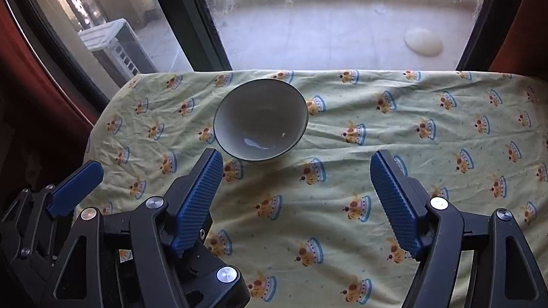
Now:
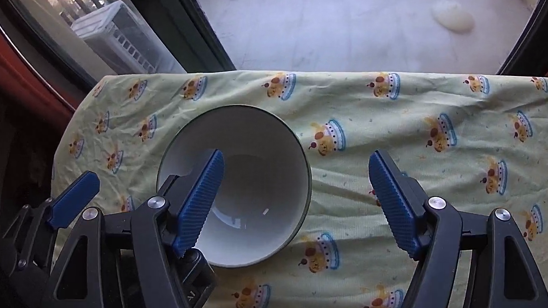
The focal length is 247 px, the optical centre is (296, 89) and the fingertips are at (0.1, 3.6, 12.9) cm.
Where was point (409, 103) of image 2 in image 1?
[364, 86]
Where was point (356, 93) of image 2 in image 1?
[331, 81]
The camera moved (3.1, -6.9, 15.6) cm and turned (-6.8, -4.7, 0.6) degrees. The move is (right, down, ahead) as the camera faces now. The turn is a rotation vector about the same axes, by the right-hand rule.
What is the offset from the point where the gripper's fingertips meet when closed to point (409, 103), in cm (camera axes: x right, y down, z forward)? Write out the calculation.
Same point in image 1: (364, 86)
Lens distortion: small
Without the rotation = (364, 86) rotated by (6.8, 4.7, -0.6) degrees = (387, 55)
Shift in y = 55 - 103 = -48 px
Pixels from centre = 55 - 89 = -34 px
Depth = (focal length × move down - pixels from centre × move ahead) / shift = (247 × (-6.9) - (-34) × 15.6) / (-48) = (-1704.3 - (-530.4)) / (-48) = -1173.9 / (-48) = 24.5 cm
Right of the camera ≈ 12.1 cm
Down from the camera ≈ 1.5 cm
From the fingertips = (right, down, depth) - fingertips = (12.1, 1.5, 24.5) - (0.1, 3.6, 12.9) = (12.0, -2.1, 11.6) cm
Between the fingers? no
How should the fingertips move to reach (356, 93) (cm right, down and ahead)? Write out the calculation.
Same point in image 1: (331, 81)
Lens distortion: small
Without the rotation = (331, 81) rotated by (6.8, 4.7, -0.6) degrees = (352, 51)
Shift in y = 51 - 93 = -42 px
Pixels from centre = 51 - 89 = -38 px
Depth = (focal length × move down - pixels from centre × move ahead) / shift = (247 × (-6.9) - (-38) × 15.6) / (-42) = (-1704.3 - (-592.8)) / (-42) = -1111.5 / (-42) = 26.5 cm
Right of the camera ≈ 6.6 cm
Down from the camera ≈ 0.4 cm
From the fingertips = (right, down, depth) - fingertips = (6.6, 0.4, 26.5) - (0.1, 3.6, 12.9) = (6.5, -3.2, 13.6) cm
Between the fingers? no
